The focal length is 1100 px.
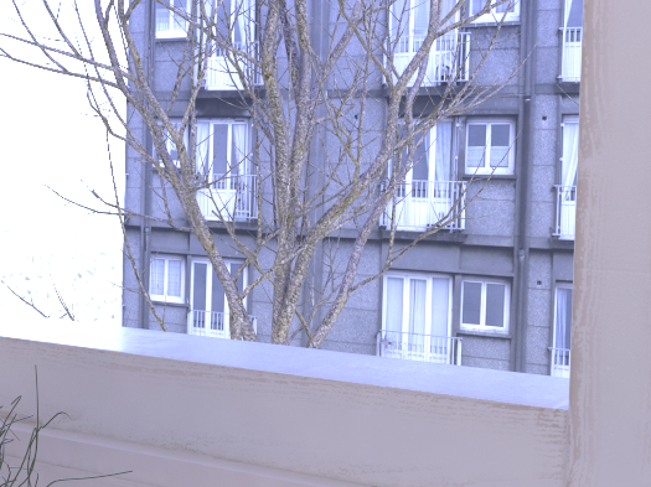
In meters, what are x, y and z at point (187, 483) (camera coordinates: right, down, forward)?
(-0.16, 0.28, 1.28)

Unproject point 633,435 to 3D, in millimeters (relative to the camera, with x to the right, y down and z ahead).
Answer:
(294, 184, 1039)

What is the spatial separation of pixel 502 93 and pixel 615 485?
12.2ft

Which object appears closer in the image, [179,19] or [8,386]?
[8,386]

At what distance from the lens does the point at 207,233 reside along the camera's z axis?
3.10 m

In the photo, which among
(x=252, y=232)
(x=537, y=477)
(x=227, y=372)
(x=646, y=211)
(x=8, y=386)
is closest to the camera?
(x=646, y=211)

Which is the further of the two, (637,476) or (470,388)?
(470,388)

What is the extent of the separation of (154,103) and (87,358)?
5.03ft

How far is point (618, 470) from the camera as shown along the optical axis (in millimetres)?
1047

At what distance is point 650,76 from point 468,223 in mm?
3734

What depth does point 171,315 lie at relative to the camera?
18.5 feet

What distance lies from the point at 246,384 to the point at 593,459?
1.37 ft

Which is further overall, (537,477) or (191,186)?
(191,186)

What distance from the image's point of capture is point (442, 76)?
4788 millimetres

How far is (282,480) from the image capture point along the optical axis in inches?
47.8

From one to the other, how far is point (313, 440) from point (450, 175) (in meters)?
3.63

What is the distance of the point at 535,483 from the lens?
43.0 inches

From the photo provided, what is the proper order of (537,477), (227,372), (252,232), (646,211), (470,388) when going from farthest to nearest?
(252,232), (227,372), (470,388), (537,477), (646,211)

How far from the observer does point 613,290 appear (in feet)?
3.43

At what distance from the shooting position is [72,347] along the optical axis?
143cm

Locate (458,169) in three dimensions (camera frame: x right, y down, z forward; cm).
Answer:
(58, -32, 476)

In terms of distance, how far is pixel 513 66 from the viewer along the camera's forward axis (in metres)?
4.61

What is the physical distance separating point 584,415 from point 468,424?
0.42 ft
